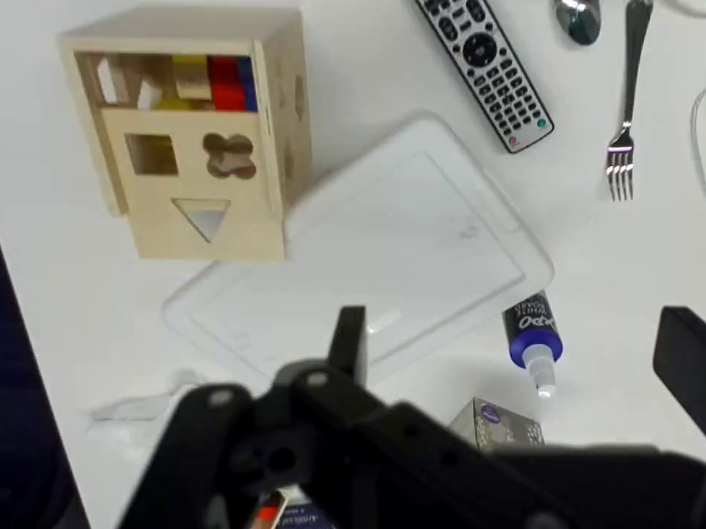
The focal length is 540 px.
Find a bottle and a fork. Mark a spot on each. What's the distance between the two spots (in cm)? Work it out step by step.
Bottle: pixel (533, 336), depth ≈ 51.9 cm
Fork: pixel (625, 149), depth ≈ 54.5 cm
Gap across the image ≈ 21.1 cm
Depth gap = 54.5 - 51.9 = 2.6 cm
Distance = sqrt(gap across the image^2 + depth gap^2) = sqrt(21.1^2 + 2.6^2) = 21.3 cm
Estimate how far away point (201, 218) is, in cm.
46.2
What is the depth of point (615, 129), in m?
0.54
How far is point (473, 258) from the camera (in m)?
0.48
